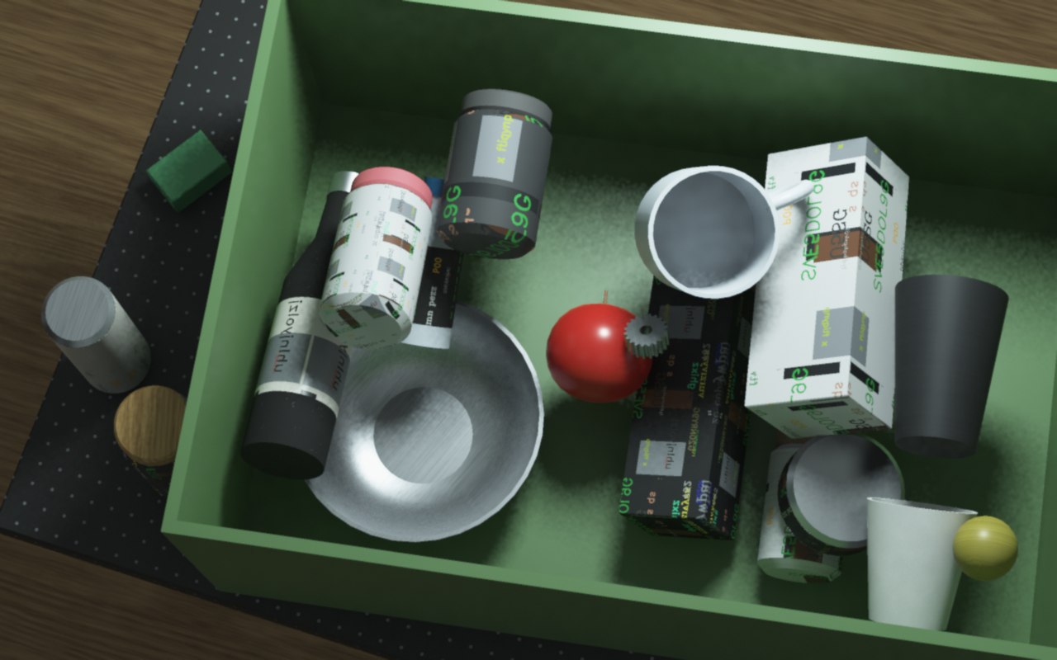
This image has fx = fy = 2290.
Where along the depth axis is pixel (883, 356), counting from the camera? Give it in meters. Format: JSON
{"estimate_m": 1.58}

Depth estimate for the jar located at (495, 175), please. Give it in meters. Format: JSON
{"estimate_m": 1.59}

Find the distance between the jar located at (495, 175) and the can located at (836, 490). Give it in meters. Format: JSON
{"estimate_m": 0.32}

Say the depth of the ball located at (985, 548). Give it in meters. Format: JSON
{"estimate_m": 1.50}

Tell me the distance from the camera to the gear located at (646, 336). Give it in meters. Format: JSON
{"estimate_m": 1.59}

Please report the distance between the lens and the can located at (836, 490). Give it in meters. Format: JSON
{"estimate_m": 1.60}

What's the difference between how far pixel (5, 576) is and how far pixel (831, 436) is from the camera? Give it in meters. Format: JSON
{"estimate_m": 0.74}

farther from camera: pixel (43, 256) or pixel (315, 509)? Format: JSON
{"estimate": "pixel (43, 256)"}

